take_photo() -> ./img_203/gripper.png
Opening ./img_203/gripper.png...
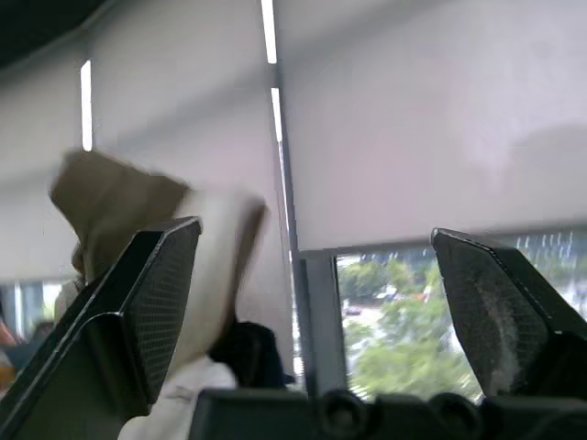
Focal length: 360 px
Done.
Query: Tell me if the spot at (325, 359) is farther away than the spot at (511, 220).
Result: yes
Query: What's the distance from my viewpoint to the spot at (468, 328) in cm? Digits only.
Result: 8.4
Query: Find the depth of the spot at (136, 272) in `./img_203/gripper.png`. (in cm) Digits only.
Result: 7.0
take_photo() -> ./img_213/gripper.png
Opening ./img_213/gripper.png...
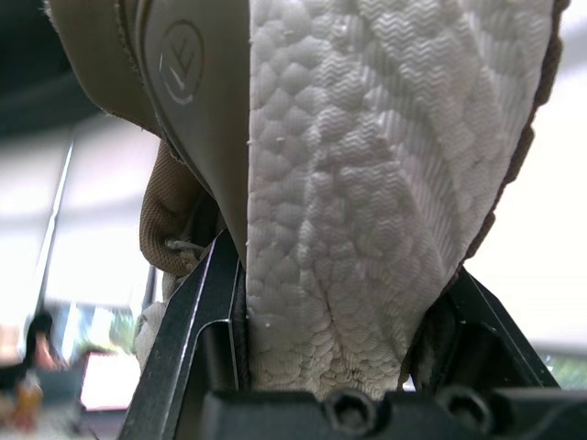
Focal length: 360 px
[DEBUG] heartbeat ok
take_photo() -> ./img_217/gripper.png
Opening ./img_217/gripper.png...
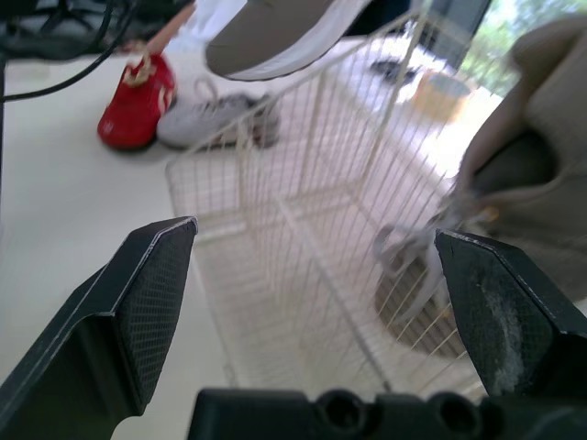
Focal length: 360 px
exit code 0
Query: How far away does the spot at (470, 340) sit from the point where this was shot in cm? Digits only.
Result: 8.1
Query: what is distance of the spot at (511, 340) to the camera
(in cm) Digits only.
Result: 6.8
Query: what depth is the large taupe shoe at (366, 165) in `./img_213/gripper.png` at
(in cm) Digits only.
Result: 5.6
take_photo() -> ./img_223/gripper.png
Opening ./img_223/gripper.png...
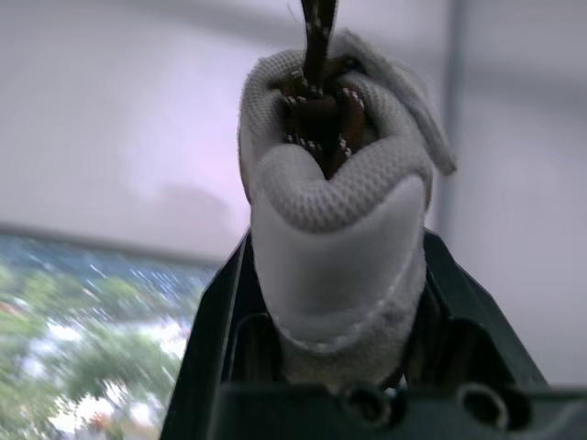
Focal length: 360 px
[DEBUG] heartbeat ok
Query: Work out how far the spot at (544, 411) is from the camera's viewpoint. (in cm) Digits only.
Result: 5.2
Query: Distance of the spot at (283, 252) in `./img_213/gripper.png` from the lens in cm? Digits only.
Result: 6.0
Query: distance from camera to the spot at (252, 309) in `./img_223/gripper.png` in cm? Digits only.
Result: 6.3
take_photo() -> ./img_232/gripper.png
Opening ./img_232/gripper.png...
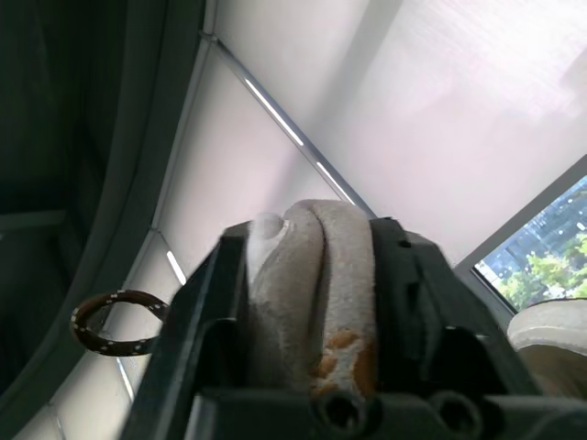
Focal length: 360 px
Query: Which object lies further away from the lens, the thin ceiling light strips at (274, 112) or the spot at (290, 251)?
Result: thin ceiling light strips at (274, 112)
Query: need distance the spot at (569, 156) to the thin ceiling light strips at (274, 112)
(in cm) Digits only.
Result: 89.2
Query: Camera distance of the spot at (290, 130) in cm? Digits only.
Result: 126.6
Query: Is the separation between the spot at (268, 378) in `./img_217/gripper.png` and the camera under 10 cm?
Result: no
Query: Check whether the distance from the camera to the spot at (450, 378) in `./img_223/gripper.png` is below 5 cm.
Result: no
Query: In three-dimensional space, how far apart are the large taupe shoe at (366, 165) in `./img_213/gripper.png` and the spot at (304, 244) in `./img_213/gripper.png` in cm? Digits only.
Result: 1.6
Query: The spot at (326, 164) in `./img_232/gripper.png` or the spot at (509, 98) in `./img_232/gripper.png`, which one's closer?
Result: spot at (509, 98) in `./img_232/gripper.png`
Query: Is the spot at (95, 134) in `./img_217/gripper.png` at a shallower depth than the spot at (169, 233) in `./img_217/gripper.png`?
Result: no
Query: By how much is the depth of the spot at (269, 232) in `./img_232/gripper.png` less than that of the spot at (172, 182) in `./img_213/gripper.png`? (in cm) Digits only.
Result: 2.5
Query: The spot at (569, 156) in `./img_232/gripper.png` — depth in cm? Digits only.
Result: 73.9
